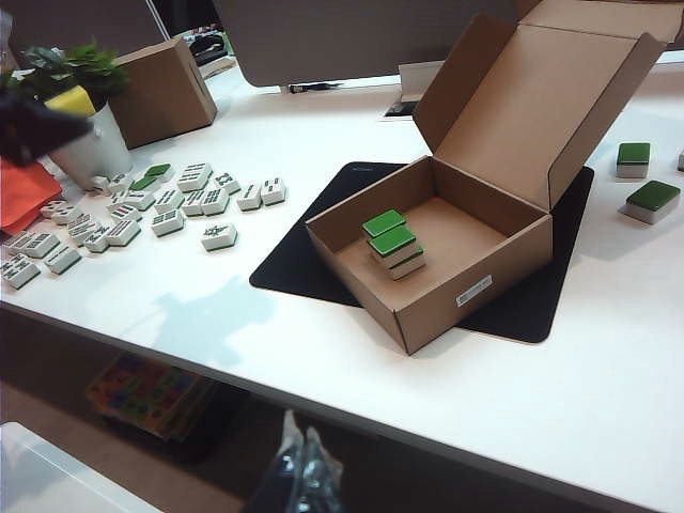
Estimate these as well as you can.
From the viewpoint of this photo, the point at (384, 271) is 56 cm away.
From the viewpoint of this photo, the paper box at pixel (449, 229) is 59 cm away.
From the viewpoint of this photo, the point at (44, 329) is 190 cm away.
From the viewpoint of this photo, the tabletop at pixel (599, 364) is 41 cm away.
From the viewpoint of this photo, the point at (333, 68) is 102 cm away.
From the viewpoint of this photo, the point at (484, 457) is 38 cm away.
